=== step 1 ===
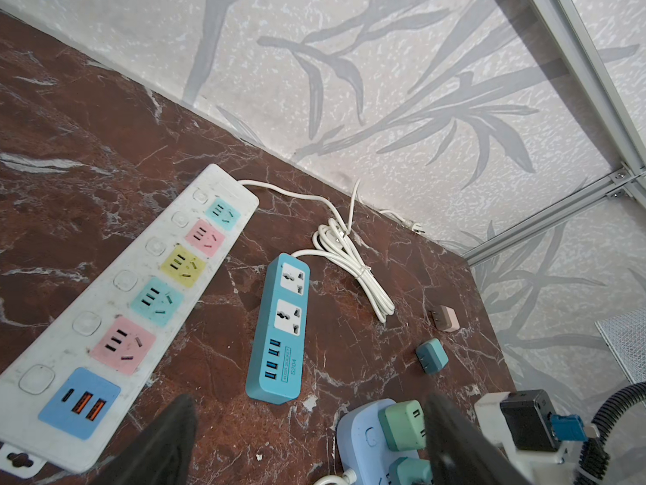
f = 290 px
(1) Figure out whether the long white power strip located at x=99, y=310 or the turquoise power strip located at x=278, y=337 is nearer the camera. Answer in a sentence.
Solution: The long white power strip sits closer.
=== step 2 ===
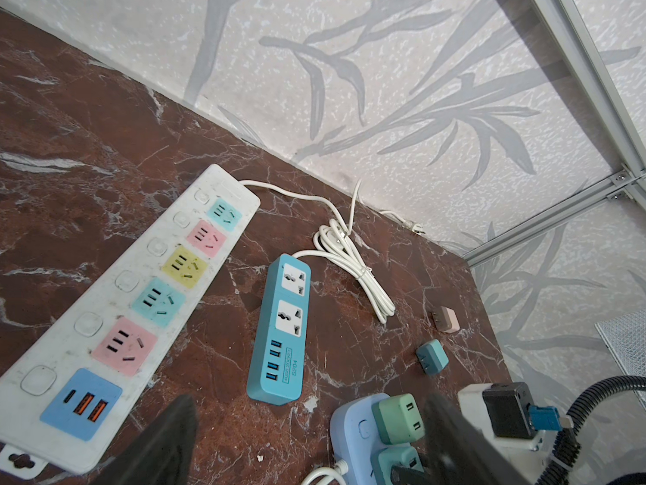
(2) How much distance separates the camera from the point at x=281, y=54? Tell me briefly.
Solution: 432 mm or so.
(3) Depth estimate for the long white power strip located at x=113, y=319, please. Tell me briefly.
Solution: About 228 mm from the camera.
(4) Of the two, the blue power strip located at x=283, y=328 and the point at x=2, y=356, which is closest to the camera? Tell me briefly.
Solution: Looks like the point at x=2, y=356.
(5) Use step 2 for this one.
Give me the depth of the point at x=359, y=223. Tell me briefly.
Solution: 584 mm or so.
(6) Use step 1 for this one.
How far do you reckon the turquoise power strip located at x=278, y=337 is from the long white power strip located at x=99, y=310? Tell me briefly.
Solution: Best guess: 166 mm.
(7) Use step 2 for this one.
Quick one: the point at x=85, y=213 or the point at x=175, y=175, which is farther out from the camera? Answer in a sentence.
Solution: The point at x=175, y=175 is farther.
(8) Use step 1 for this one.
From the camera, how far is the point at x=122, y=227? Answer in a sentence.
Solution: It's roughly 297 mm from the lens.
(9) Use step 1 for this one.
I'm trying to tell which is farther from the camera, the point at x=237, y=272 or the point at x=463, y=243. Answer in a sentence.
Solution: The point at x=463, y=243 is further.
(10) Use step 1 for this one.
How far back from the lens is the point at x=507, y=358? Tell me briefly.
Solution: Roughly 742 mm from the viewpoint.
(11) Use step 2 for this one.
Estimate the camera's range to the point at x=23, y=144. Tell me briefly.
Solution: Maybe 273 mm.
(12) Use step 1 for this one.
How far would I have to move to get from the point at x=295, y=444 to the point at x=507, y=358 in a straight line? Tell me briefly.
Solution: Close to 661 mm.
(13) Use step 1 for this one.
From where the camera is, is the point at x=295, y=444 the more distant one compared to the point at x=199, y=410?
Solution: yes
